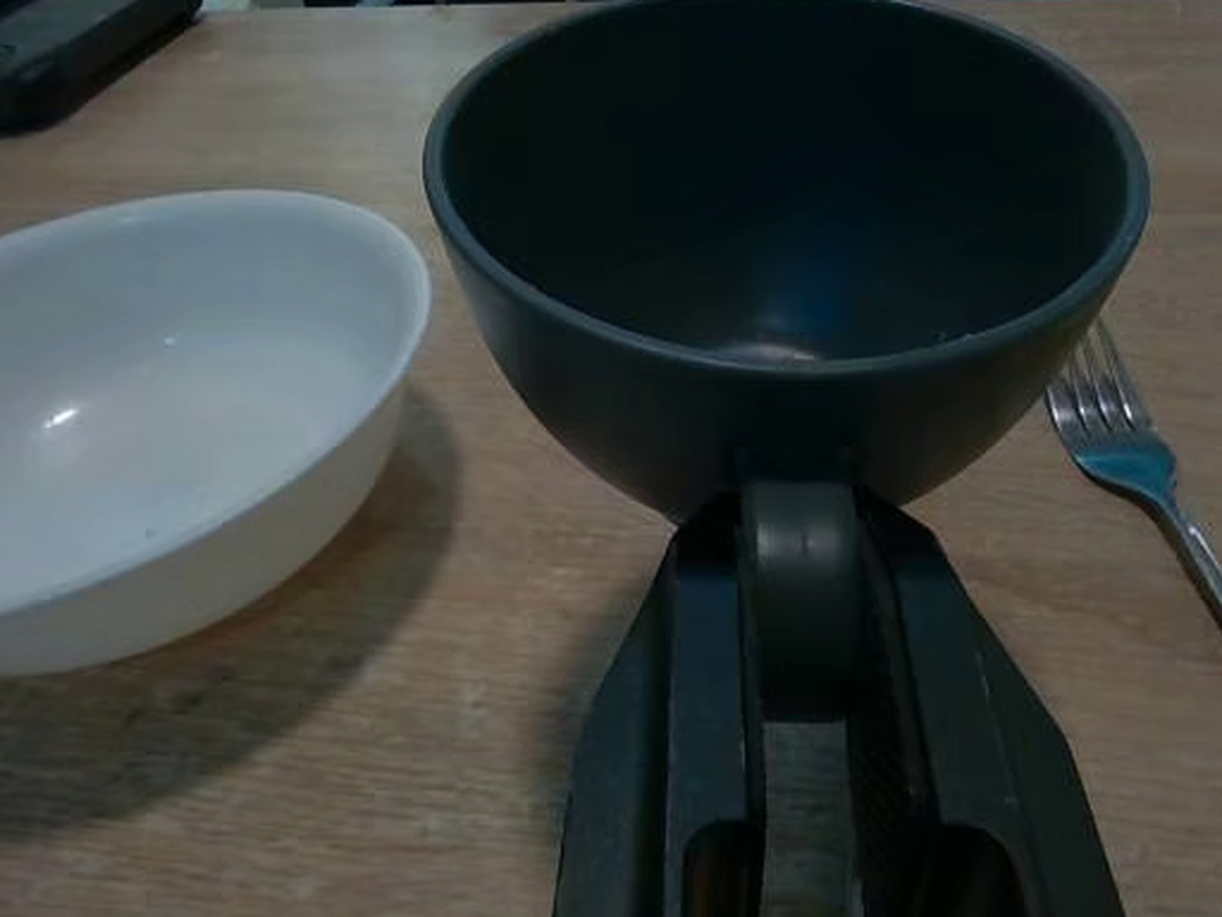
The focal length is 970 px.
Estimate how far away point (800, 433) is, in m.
0.096
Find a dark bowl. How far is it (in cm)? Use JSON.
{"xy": [772, 230], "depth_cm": 16.6}
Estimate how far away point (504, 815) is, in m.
0.160
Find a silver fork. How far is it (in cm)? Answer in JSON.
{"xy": [1096, 407], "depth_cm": 23.1}
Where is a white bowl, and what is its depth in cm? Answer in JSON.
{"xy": [163, 378], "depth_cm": 24.9}
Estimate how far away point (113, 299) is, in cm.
25.2
